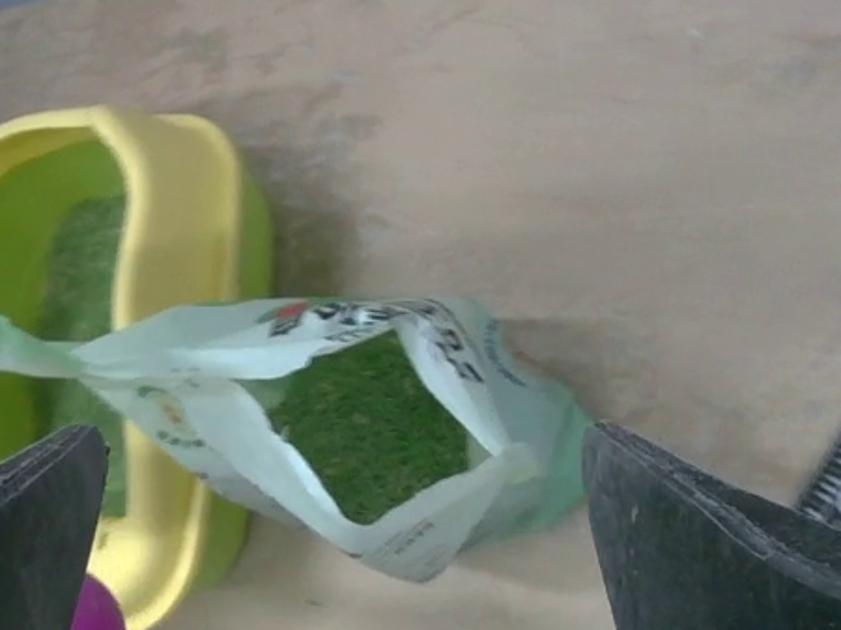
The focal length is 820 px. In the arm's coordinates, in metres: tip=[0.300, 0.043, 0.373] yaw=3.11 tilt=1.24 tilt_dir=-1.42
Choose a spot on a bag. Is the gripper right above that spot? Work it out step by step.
Bag: pixel (199, 365)
Going straight down, the gripper lands at: (649, 542)
Error right in the picture ~ -0.129 m
Error up in the picture ~ 0.059 m
Picture right, in the arm's axes = (cos(yaw), sin(yaw)) = (cos(3.11), sin(3.11)) = (-1.000, 0.032)
Picture up, in the arm's axes = (-sin(yaw), cos(yaw)) = (-0.032, -1.000)
Move = error right * picture right + error up * picture up = -0.129 * (-1.000, 0.032) + 0.059 * (-0.032, -1.000) = (0.127, -0.063) m
Target = tip + move = (0.300, 0.043) + (0.127, -0.063) = (0.427, -0.020) m
Distance to move = sqrt(0.127**2 + (-0.063)**2) = 0.142 m
Lined up (within 0.02 m)? 0.142 >= 0.02, so no
